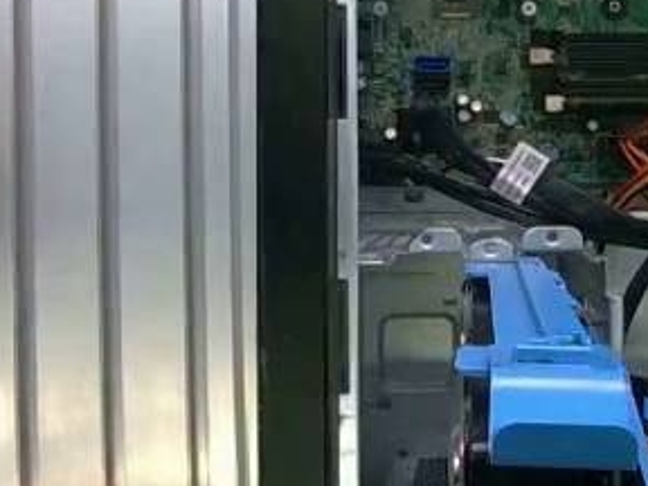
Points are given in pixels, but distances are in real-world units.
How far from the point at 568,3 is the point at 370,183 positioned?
0.120 meters

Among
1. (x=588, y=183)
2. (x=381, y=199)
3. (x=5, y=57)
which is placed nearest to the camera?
(x=588, y=183)

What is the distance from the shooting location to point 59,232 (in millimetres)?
441

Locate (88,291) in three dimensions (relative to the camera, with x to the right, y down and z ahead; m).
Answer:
(-0.107, 0.021, 0.441)

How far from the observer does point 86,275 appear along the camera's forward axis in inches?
17.34

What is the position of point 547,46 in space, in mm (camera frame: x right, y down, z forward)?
(95, -84, 368)

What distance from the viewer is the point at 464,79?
0.388 metres

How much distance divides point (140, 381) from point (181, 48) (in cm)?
15.6

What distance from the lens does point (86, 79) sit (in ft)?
1.421

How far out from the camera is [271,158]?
0.806 feet

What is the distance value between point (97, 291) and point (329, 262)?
0.722 feet

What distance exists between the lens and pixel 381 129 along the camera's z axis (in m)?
0.392

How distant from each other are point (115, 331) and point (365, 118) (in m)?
0.155

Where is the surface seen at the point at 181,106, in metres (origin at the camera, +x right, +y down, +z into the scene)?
(-0.065, -0.064, 0.428)

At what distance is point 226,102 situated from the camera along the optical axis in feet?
1.390

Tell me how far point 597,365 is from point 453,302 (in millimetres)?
290

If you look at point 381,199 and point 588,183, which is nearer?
point 588,183

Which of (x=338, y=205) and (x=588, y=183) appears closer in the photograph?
(x=338, y=205)

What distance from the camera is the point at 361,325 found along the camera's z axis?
41.0 centimetres

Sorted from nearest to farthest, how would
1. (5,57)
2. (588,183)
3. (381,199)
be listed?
(588,183) < (381,199) < (5,57)

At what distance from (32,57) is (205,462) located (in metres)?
0.205

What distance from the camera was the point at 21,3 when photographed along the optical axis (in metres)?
0.435

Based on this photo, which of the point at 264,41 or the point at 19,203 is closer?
the point at 264,41
